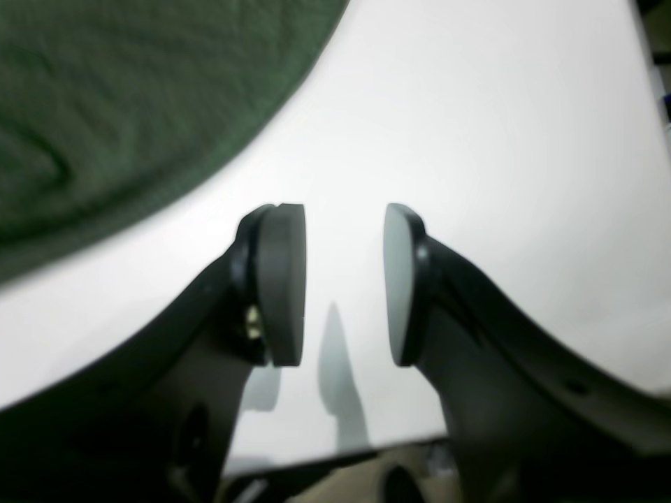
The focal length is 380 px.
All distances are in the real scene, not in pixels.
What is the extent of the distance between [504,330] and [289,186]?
0.455 ft

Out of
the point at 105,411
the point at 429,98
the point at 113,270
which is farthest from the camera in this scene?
the point at 429,98

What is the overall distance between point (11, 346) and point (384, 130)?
18.4cm

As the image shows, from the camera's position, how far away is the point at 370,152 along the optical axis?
0.20 meters

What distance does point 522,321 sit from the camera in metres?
0.07

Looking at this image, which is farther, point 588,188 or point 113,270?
point 588,188

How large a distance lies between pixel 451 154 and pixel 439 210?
0.119ft

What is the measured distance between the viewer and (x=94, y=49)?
0.543ft

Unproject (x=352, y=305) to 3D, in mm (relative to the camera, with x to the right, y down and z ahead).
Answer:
(9, 26, 184)

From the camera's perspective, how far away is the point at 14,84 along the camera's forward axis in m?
0.15

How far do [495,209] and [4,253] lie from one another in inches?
8.98

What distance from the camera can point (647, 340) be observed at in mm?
242

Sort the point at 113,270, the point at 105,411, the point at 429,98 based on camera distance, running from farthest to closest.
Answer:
the point at 429,98 > the point at 113,270 > the point at 105,411

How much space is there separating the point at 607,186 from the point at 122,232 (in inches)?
11.73

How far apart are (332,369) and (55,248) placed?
0.391ft

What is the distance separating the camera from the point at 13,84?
0.505 ft

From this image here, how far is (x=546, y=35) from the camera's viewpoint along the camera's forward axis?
27.0 centimetres

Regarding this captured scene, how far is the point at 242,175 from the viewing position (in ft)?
0.58

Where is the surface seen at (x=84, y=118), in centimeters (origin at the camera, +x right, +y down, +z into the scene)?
(-9.9, -5.3, 15.9)

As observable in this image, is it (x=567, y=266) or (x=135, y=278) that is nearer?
(x=135, y=278)

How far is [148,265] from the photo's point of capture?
0.523 feet

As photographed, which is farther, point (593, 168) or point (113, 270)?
point (593, 168)

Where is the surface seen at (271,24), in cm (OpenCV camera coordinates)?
(-3.2, -11.4, 19.5)
